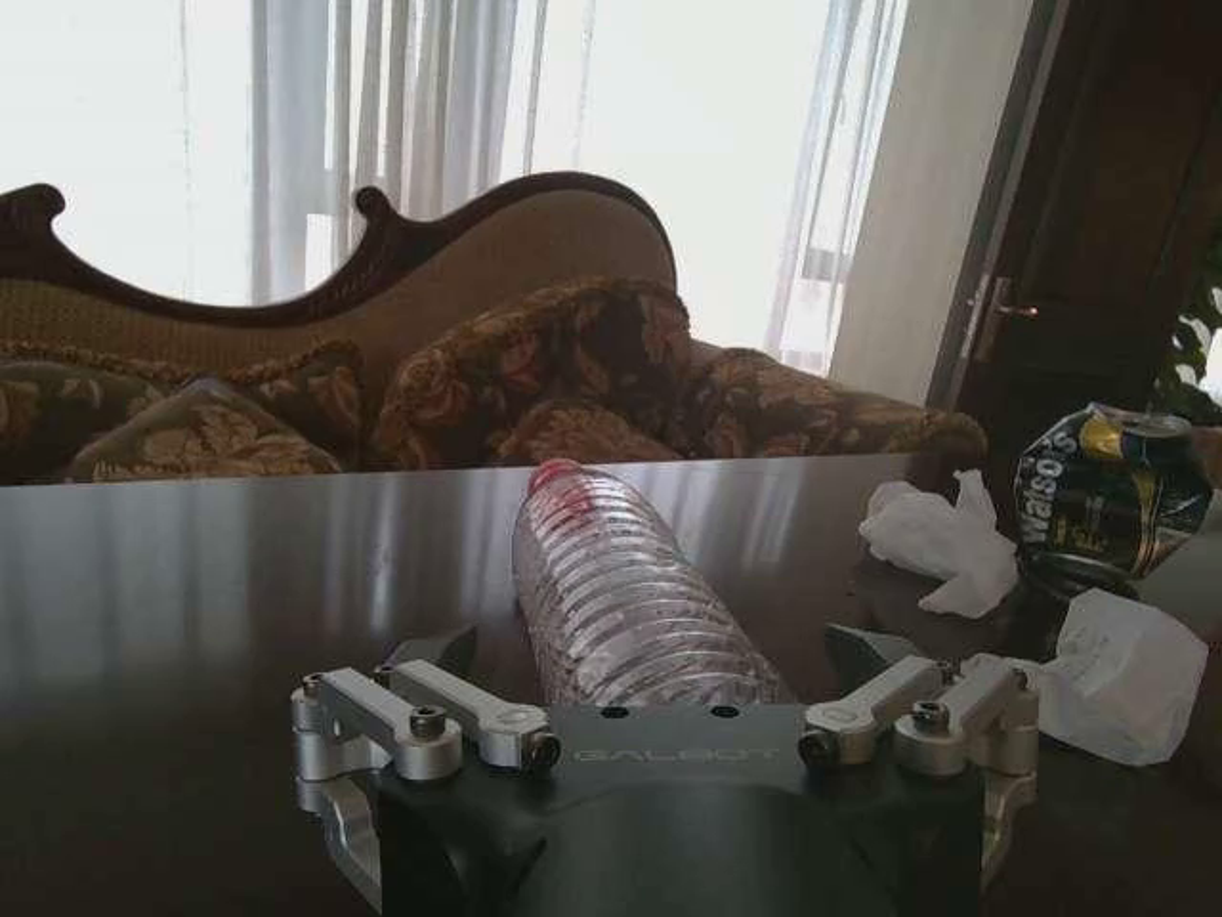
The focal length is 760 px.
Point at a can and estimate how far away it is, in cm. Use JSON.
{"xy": [1114, 493], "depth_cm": 44.9}
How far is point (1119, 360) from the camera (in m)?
2.314
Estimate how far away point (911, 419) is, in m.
1.321
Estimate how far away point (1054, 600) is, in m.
0.441
